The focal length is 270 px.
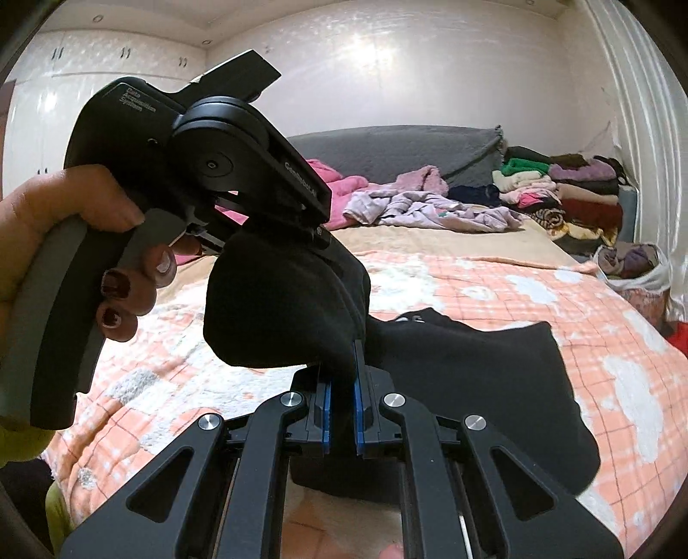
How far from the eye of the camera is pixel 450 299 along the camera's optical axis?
0.405 m

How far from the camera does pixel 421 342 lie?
0.889 feet

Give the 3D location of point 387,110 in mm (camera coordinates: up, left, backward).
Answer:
(1480, -383, -1897)

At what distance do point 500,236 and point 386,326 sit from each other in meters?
0.734

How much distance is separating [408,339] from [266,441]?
23.7 cm

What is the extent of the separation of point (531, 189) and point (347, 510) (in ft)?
5.686

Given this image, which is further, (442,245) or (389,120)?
(389,120)

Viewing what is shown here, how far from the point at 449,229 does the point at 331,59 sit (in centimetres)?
221.3

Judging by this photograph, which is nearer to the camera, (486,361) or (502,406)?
(502,406)

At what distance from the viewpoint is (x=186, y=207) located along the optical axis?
0.094 m

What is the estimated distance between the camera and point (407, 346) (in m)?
0.269

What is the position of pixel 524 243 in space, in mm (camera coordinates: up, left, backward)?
(128, -595, -710)

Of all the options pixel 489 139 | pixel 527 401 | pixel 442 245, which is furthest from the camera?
pixel 489 139

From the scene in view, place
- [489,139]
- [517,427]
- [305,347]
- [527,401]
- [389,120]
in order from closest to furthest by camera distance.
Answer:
[305,347] → [517,427] → [527,401] → [489,139] → [389,120]

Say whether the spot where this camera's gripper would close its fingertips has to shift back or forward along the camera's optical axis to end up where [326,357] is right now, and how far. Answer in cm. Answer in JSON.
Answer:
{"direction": "back", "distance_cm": 3.1}

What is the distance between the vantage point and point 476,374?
0.222m

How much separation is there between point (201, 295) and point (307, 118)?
88.10 inches

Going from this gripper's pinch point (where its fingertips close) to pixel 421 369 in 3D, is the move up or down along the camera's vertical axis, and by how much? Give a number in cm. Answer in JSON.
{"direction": "down", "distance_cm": 4.8}

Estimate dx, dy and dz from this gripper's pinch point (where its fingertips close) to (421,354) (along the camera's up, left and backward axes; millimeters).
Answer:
(-38, -80, -128)

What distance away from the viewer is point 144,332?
35.3 cm

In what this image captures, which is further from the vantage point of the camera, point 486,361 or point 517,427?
point 486,361

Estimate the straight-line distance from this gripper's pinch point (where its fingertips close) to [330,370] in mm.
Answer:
32

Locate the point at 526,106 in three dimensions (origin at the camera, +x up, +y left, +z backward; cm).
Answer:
(149.8, -156.0, -144.8)

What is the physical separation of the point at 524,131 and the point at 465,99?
1.869 feet

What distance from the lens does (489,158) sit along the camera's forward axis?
1.625 meters

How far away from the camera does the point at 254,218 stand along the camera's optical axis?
0.112 meters

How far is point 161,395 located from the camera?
0.230 metres
